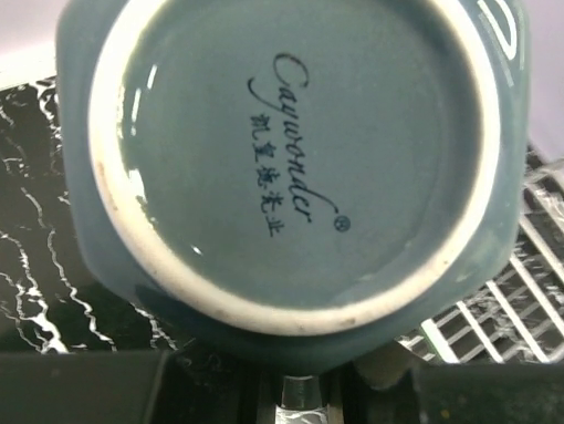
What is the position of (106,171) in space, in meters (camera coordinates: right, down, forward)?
(-0.027, -0.006, 0.068)

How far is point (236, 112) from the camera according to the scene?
0.069 m

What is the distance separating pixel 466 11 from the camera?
66 millimetres

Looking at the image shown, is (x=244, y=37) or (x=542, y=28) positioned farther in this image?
(x=542, y=28)

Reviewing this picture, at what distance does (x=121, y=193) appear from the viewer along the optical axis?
68 millimetres

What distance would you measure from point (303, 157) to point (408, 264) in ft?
0.080

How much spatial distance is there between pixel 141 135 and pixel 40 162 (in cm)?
49.9

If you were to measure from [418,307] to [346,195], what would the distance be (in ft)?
0.074

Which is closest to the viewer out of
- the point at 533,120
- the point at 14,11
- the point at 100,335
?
the point at 100,335

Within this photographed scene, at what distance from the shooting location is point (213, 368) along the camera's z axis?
0.071 m

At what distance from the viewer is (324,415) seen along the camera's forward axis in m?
0.441

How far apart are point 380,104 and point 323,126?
10 millimetres

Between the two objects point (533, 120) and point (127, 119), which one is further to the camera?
point (533, 120)

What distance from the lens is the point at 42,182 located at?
491mm

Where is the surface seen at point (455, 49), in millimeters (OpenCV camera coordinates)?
(27, -26, 67)

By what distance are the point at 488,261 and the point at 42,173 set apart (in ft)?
1.708

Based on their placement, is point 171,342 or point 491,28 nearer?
point 491,28

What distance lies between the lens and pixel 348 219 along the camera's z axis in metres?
0.070

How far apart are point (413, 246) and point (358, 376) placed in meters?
0.023

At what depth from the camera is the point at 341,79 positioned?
2.70 inches

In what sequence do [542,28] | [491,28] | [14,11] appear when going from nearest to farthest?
[491,28] < [14,11] < [542,28]

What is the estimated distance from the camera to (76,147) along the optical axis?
7.0 cm

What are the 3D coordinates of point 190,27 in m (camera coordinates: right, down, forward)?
(-0.014, -0.029, 0.069)
